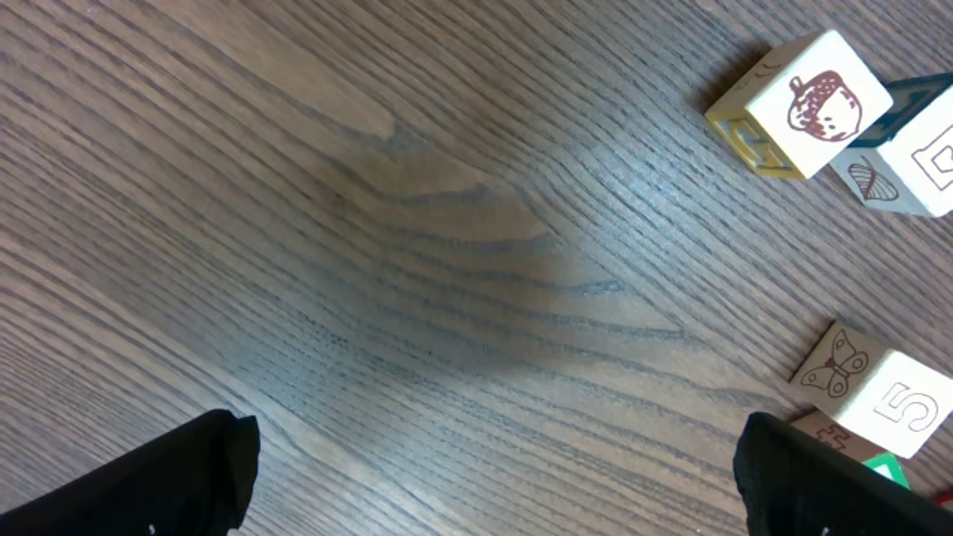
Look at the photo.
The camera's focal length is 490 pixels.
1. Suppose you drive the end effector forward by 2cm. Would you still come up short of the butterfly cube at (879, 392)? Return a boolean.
True
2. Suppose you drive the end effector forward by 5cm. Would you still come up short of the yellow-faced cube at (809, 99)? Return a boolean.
True
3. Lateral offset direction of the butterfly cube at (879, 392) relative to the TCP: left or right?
Right.
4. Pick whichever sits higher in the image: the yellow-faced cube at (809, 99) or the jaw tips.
The yellow-faced cube at (809, 99).
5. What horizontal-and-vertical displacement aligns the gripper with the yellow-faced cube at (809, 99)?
Right: 9.6cm, up: 5.6cm.
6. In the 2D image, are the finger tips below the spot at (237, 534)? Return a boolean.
False.
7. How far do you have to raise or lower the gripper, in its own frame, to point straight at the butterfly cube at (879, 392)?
Down: 3.4cm.
